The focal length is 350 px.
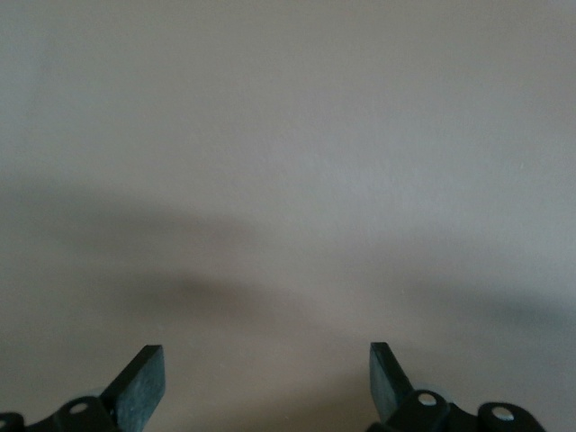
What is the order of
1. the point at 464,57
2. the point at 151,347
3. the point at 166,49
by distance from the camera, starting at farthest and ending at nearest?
the point at 464,57 → the point at 166,49 → the point at 151,347

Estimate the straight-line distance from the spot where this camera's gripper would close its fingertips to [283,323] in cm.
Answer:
15.2

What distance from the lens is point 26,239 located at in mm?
279

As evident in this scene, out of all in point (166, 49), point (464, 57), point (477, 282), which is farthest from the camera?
point (477, 282)

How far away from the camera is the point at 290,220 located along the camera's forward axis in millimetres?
306

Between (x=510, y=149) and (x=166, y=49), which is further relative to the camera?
(x=510, y=149)

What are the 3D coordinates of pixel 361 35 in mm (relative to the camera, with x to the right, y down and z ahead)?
(61, -159, 299)

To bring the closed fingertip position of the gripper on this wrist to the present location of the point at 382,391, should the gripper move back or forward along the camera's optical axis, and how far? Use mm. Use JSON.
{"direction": "back", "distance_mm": 36}

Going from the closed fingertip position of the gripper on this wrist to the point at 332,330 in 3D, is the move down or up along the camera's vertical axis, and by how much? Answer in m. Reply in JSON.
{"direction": "down", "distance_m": 0.040}

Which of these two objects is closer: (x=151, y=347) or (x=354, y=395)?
(x=151, y=347)

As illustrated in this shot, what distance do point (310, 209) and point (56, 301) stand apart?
227 mm

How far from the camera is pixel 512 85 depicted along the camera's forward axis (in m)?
0.321

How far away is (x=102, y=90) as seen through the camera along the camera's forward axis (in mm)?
276

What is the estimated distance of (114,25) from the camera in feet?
0.896

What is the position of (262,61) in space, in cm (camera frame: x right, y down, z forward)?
(-2.4, -13.2, 29.0)

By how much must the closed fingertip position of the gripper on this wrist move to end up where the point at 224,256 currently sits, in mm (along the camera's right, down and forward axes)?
(-47, -31, 137)

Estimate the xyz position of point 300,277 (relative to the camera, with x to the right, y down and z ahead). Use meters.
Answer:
(0.008, 0.051, 0.311)

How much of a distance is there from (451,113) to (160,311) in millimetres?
313

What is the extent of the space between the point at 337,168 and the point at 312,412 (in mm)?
227

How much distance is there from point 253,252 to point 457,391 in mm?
246

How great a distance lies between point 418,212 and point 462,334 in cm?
12.9

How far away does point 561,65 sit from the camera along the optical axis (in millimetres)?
325

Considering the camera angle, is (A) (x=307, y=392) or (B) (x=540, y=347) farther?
(B) (x=540, y=347)

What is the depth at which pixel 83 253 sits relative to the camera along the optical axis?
0.937ft

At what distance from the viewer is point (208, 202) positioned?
0.295m

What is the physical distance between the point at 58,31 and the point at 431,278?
376 millimetres

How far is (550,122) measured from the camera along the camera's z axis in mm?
329
